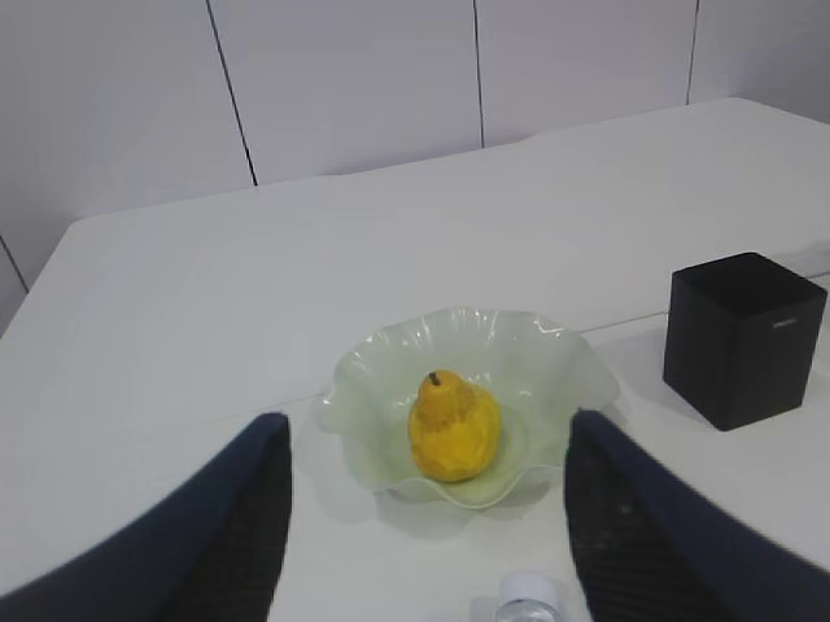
Would it be wrong to say the gripper is to the left of the bottle @ <528, 596> in the wrist camera image?
1: yes 2: no
2: no
If the photo is rotated 90 degrees clockwise, which ends up farther right: the bottle @ <528, 596> or the yellow pear?
1: the bottle 2: the yellow pear
2: the yellow pear
